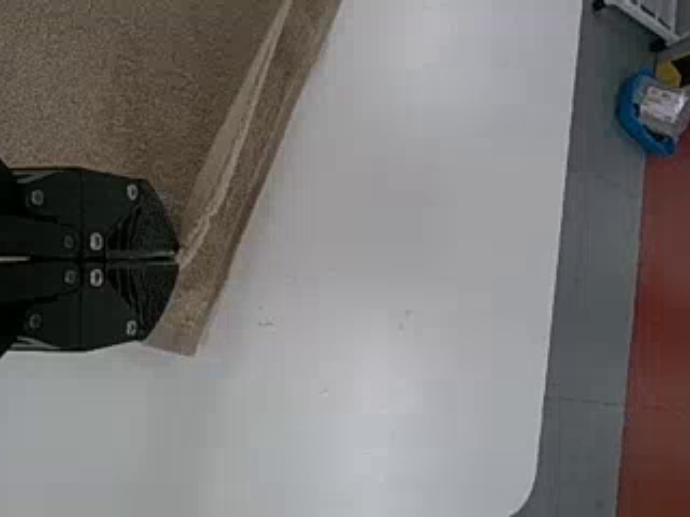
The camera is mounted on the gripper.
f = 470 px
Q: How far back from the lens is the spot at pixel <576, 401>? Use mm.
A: About 1674 mm
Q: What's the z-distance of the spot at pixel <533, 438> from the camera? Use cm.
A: About 41.1 cm
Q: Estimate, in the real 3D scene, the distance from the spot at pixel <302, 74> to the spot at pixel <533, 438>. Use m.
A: About 0.354 m
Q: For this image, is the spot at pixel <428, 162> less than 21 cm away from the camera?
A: No
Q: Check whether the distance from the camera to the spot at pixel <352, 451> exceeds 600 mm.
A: No
